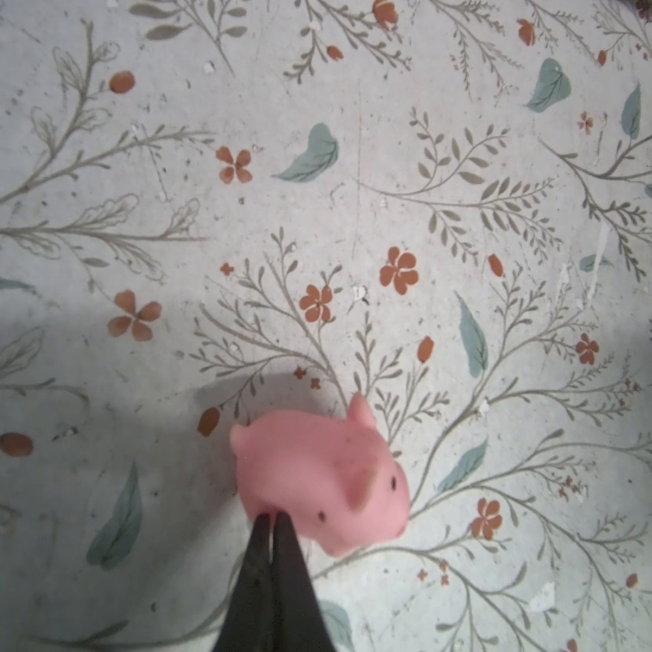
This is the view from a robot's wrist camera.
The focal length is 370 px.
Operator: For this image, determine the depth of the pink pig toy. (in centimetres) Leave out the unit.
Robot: 8.9
